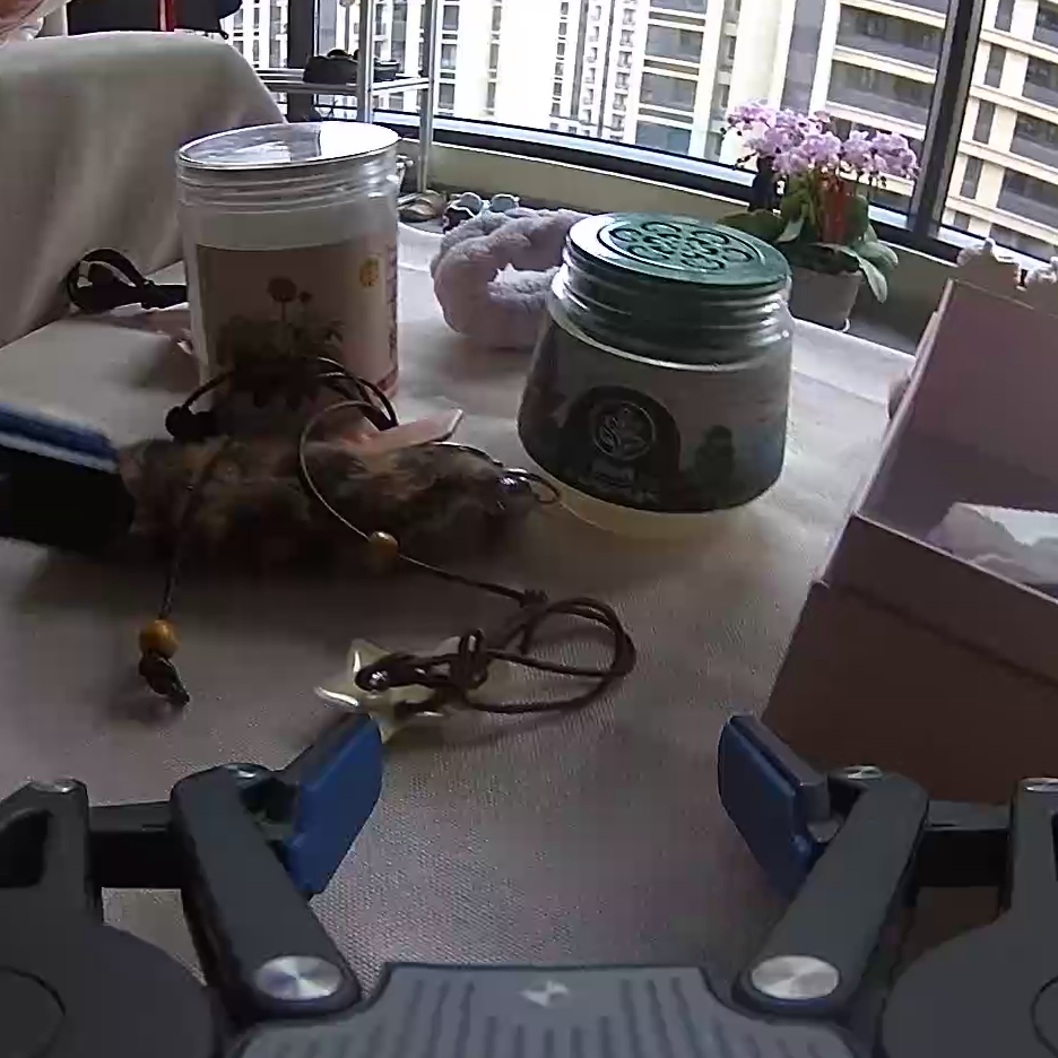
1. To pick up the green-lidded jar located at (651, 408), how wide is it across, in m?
0.074 meters
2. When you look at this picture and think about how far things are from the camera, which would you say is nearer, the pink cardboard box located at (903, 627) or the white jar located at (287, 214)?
The pink cardboard box
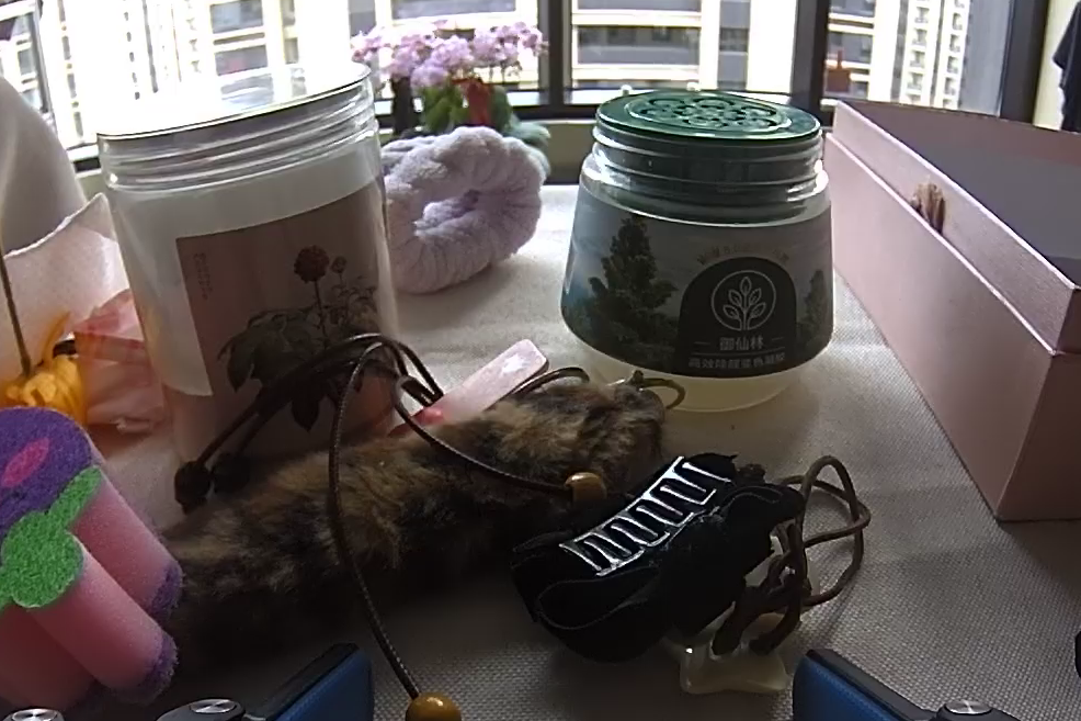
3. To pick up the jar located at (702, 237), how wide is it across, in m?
0.073 meters
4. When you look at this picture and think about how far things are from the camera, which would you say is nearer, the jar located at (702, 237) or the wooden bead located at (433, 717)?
The wooden bead
